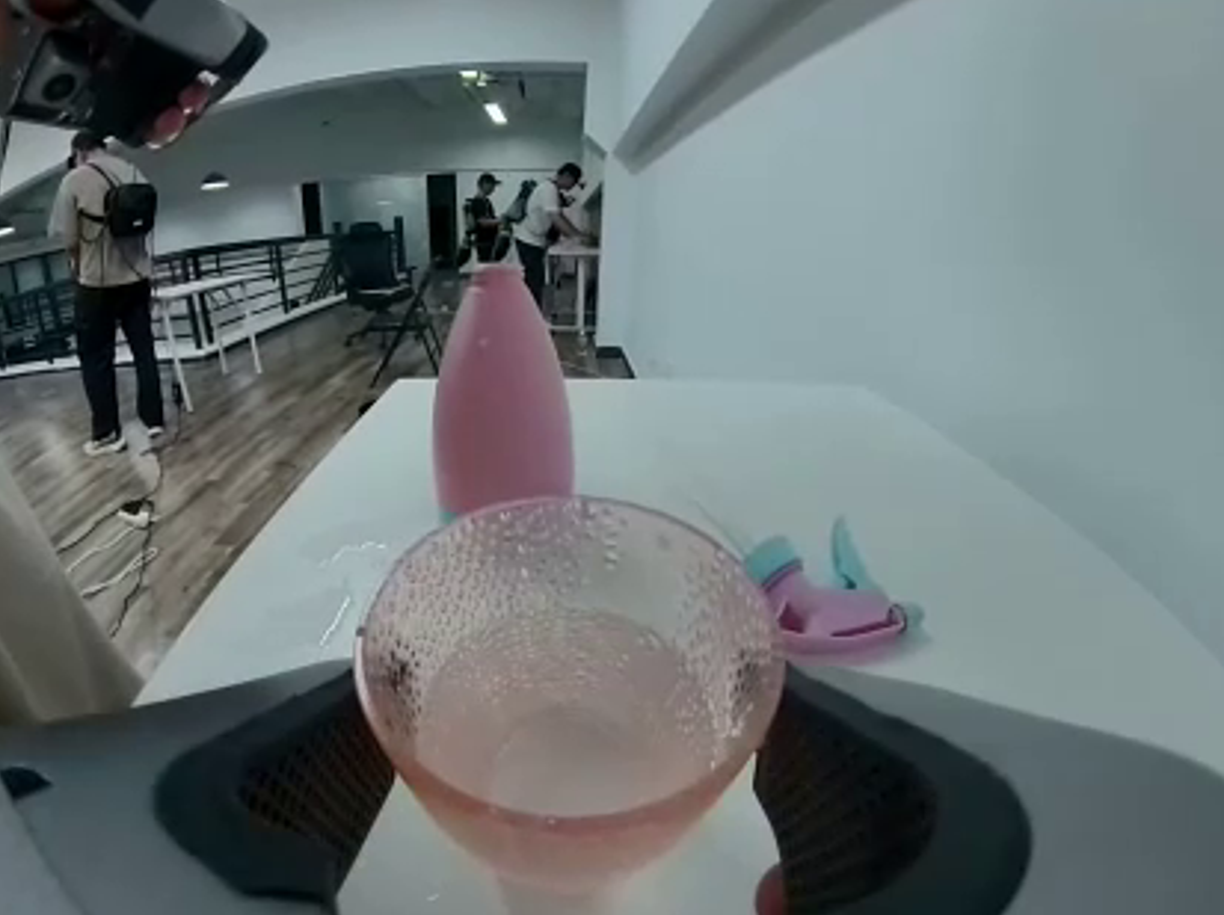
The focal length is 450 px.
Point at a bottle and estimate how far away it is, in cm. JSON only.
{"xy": [505, 439], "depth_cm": 22.5}
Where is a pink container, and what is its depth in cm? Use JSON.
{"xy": [570, 670], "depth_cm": 9.8}
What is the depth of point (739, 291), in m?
1.163
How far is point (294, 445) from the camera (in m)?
2.083
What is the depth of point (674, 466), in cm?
34.1
